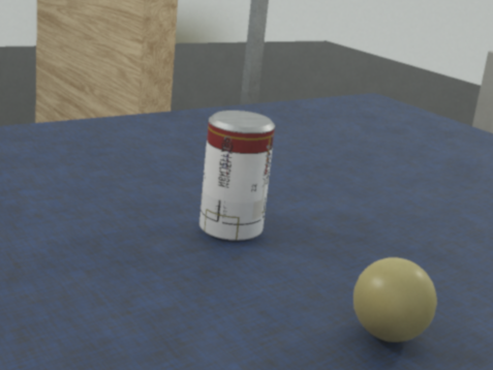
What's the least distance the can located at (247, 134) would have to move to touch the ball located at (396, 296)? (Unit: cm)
15.7
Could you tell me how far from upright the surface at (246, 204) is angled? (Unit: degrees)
0
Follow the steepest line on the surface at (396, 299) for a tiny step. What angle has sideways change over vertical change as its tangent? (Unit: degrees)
28
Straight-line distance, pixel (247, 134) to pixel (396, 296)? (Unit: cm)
22.1
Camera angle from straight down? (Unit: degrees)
69
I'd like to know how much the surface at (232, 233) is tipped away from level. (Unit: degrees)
90
